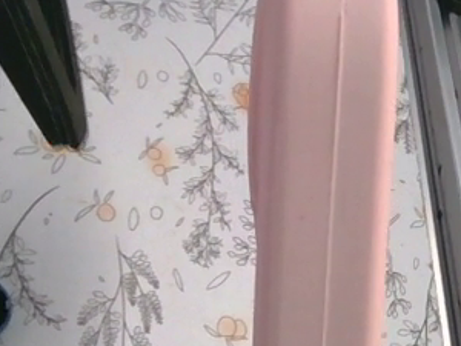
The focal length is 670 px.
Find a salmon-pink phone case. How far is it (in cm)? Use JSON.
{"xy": [325, 62], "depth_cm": 5.3}
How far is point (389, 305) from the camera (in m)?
0.33
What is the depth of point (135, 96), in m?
0.33
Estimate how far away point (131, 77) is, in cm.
33.7
